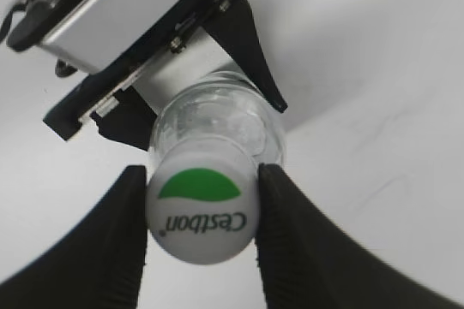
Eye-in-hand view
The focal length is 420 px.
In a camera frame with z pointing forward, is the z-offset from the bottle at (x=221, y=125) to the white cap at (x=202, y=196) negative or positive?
negative
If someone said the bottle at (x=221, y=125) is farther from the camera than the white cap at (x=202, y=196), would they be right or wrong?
right
